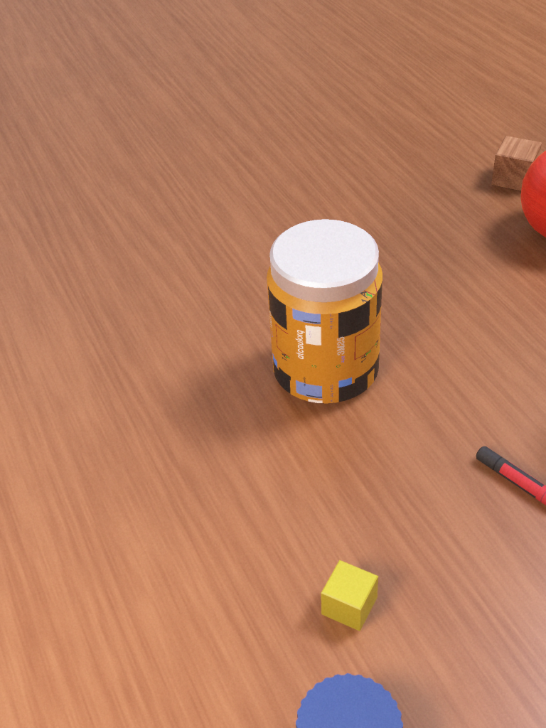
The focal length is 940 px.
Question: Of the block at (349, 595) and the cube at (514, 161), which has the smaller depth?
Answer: block

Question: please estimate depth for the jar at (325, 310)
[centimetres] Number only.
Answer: 55.9

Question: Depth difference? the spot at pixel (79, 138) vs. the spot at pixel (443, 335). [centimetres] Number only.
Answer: 21.1

